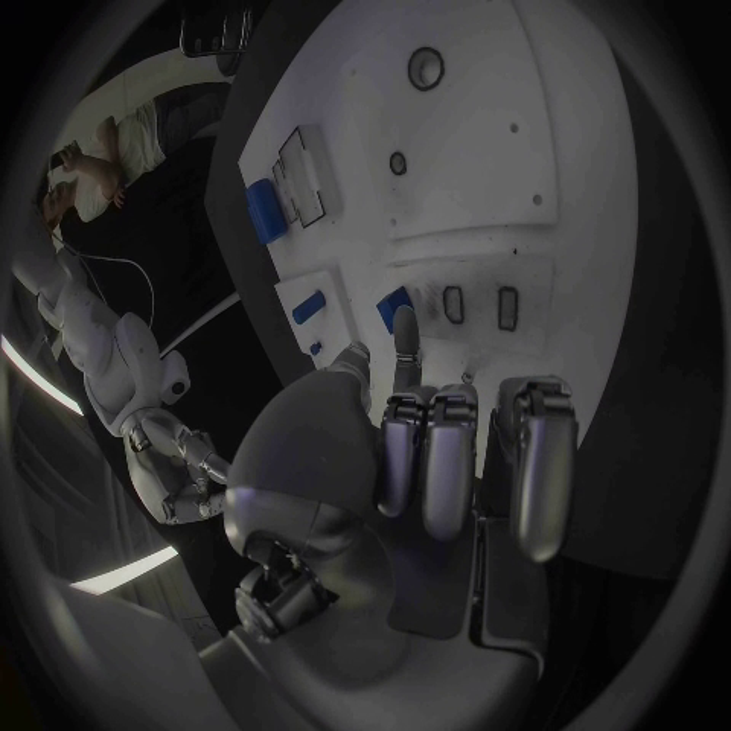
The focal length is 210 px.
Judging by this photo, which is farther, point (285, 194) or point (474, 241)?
point (285, 194)

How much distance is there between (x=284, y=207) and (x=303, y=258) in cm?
5.5

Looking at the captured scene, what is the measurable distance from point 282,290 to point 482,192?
275 millimetres

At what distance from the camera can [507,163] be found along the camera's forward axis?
6.9 cm

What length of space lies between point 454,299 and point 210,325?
1460mm

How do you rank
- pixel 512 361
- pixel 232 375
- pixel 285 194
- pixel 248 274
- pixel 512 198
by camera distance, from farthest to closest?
pixel 232 375, pixel 248 274, pixel 285 194, pixel 512 361, pixel 512 198

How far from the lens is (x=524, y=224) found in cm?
8.4

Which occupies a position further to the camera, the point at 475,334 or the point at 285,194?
the point at 285,194

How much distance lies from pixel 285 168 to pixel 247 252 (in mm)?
280

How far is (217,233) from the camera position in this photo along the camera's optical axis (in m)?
0.437

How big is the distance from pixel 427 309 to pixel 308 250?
0.152 meters

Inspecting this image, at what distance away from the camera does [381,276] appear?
0.575ft

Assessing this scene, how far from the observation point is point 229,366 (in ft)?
3.807

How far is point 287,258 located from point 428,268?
0.208m

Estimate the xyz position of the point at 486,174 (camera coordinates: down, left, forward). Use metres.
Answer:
(-0.078, -0.060, 0.079)

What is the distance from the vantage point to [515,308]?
104mm

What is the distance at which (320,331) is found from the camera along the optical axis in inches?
10.73

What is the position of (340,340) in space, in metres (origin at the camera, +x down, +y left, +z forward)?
(-0.025, 0.035, 0.253)

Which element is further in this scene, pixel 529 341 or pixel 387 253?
pixel 387 253

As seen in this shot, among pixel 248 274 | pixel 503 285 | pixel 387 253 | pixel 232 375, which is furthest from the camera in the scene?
pixel 232 375

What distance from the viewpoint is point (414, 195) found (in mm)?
111

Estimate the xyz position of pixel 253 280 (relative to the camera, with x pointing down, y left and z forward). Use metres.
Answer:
(-0.154, 0.261, 0.414)

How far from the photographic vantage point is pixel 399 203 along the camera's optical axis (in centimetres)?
12.0
